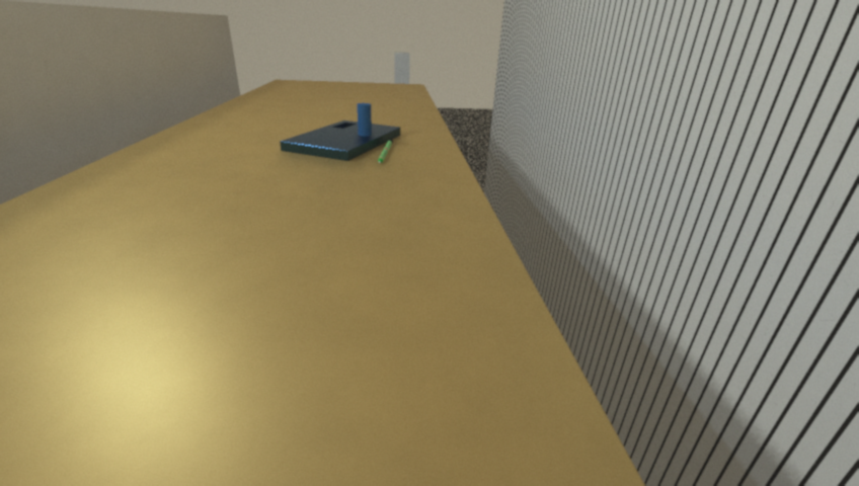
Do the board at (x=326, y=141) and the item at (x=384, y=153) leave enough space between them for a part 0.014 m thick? no
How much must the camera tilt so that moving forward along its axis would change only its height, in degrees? about 63°
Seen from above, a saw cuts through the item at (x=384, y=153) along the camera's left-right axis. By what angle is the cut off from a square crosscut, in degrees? about 1°
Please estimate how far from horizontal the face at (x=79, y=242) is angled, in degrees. about 0°
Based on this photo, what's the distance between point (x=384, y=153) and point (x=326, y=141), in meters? about 0.110 m
